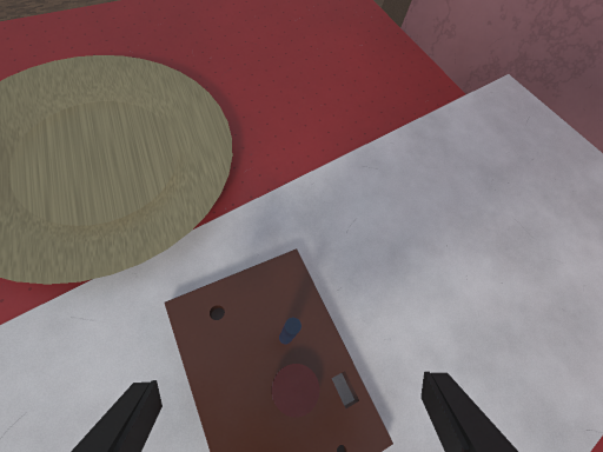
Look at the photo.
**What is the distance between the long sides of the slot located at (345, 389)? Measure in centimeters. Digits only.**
1.0

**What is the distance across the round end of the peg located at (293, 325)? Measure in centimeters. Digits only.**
0.8

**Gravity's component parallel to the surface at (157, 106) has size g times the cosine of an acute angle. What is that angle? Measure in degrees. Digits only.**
69

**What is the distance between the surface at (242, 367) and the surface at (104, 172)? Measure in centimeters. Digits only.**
18.1

